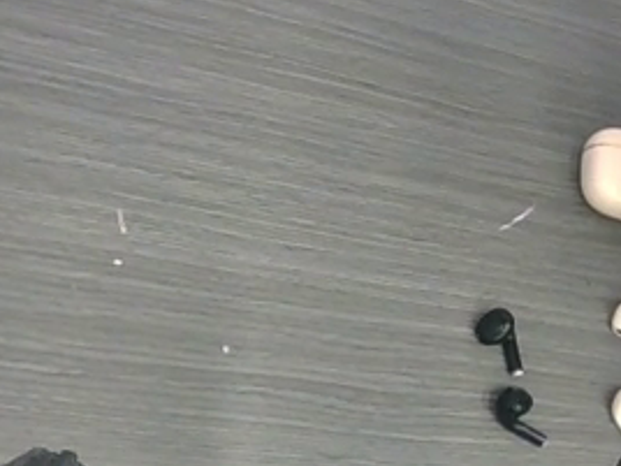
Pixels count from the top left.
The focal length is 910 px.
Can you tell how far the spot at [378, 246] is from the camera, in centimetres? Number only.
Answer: 41.1
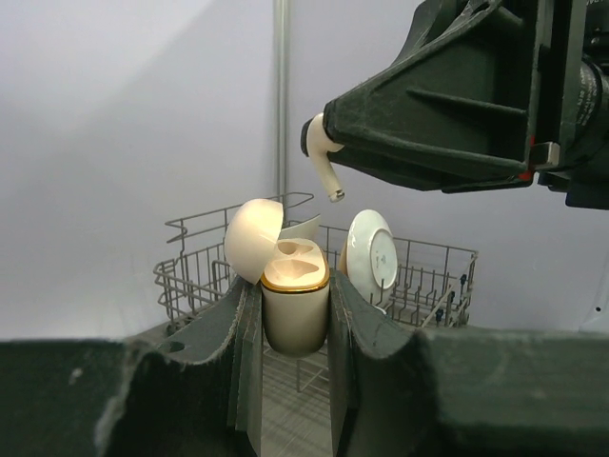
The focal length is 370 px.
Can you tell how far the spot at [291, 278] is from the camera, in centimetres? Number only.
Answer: 11.7
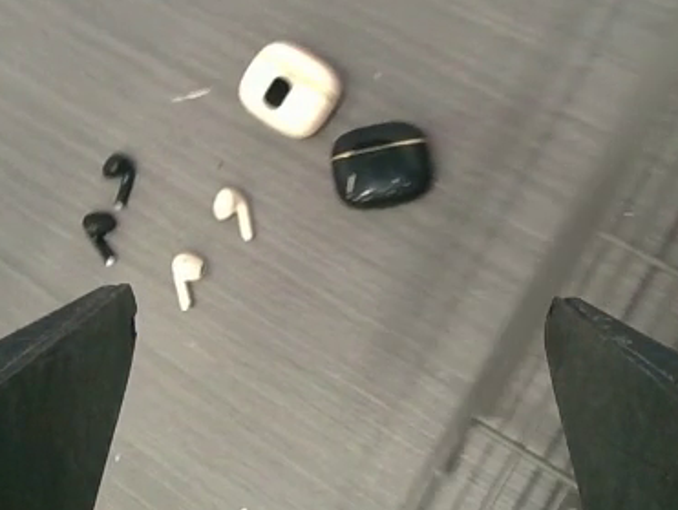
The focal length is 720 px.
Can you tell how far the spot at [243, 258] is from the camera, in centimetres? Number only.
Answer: 40.8
